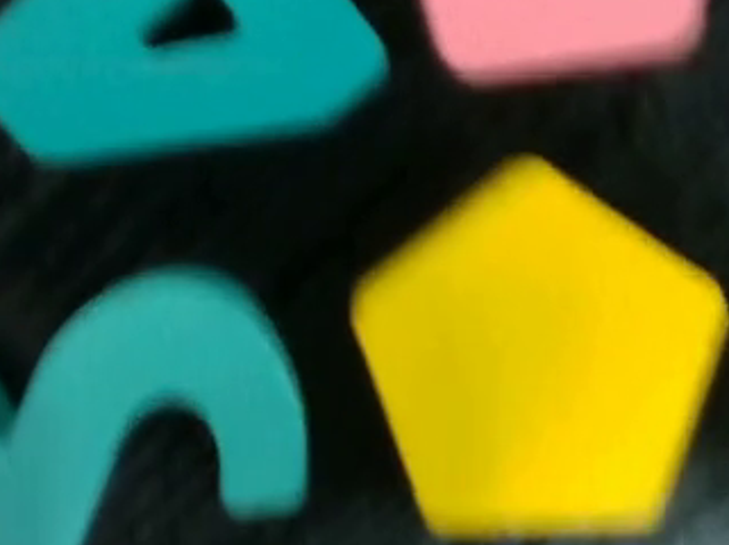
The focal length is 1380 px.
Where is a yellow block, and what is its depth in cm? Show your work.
Pixel: (539, 341)
Endpoints: (378, 269), (676, 476)
Size in pixels = √((676 - 378)² + (476 - 269)²) = 363 px
Physical size ≈ 3.5 cm
Depth = focal length · physical size / size in pixels = 1380 · 3.5 / 363 = 13.3 cm
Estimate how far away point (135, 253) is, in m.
0.13
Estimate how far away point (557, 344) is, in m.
0.13
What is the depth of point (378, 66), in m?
0.13
